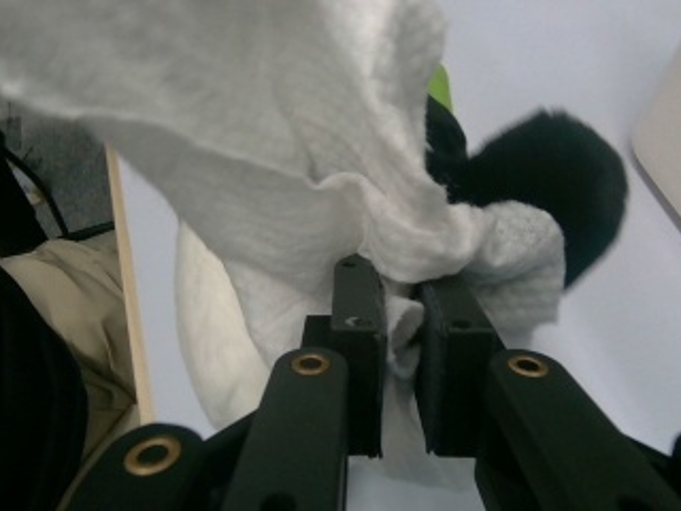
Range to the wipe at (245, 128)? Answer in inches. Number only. 3.6
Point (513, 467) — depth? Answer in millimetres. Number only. 62
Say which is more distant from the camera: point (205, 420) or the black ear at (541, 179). point (205, 420)
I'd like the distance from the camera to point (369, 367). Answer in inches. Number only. 2.9
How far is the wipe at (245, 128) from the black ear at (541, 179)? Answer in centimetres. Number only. 7.3
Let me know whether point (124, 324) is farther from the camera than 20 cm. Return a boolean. True
